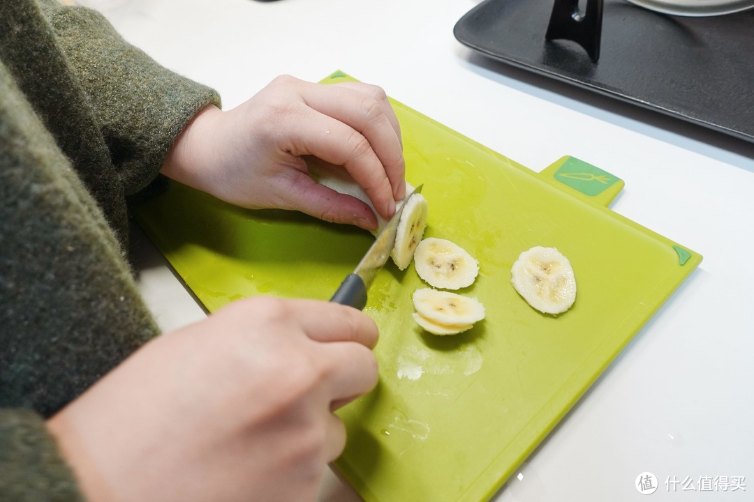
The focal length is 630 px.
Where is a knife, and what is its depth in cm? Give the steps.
Position in the image: (369, 263)
Edge pixels: (345, 303), (421, 185)
Apparent size = √((421 - 345)² + (303 - 185)²) = 140 px
Actual size ≈ 6.8 cm
Distance from the camera = focal length · actual size / apparent size = 630 · 6.8 / 140 = 30.6 cm
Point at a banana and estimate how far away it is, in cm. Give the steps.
Position in the image: (405, 224)
Edge pixels: (311, 163), (420, 238)
Apparent size = √((420 - 311)² + (238 - 163)²) = 132 px
Actual size ≈ 7.2 cm
Distance from the camera = focal length · actual size / apparent size = 630 · 7.2 / 132 = 34.4 cm
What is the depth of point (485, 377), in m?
0.300
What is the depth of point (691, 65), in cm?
44.6
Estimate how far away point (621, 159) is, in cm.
41.1
